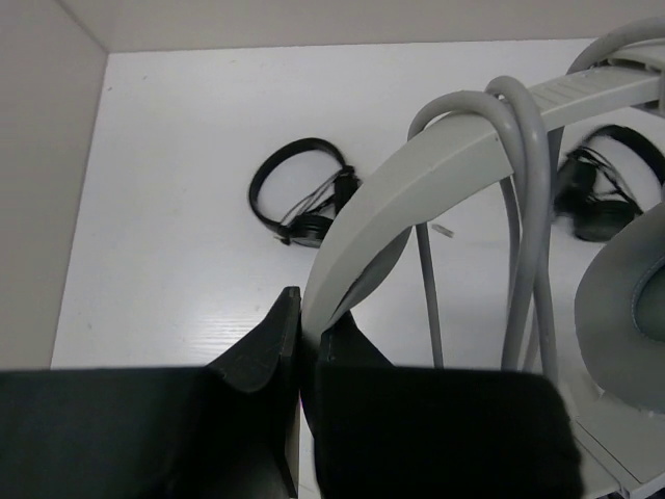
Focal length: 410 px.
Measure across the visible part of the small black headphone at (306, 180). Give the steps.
True size ≈ 15.1 cm
Edge pixels: (273, 231), (331, 143)
Size in the image = √((331 − 273)² + (231 − 143)²) = 105 px
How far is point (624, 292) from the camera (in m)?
0.179
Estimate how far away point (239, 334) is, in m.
0.557
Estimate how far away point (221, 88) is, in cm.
65.3
